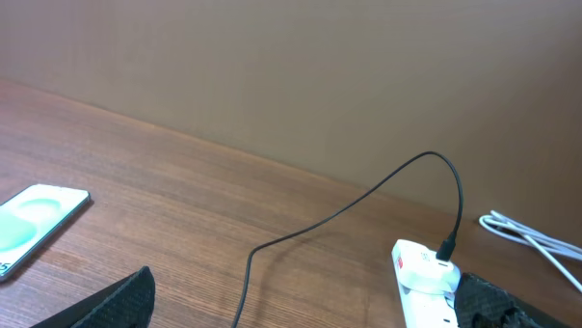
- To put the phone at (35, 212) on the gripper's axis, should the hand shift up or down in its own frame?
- down
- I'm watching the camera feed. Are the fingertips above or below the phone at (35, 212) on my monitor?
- below
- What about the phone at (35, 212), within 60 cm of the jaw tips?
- yep
